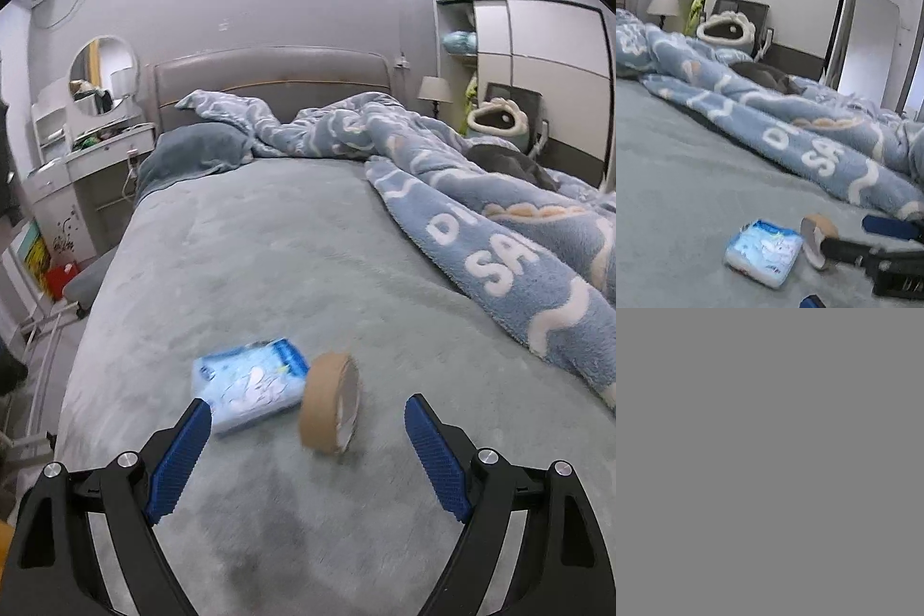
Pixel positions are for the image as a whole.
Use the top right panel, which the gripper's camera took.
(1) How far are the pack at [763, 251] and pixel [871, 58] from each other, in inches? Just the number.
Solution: 98.2
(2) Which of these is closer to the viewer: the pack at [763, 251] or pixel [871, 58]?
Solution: pack at [763, 251]
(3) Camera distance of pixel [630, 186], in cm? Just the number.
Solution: 30.1
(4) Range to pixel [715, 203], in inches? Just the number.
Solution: 12.6
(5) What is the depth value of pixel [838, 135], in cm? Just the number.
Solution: 49.4
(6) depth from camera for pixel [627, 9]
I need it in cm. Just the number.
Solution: 173.7
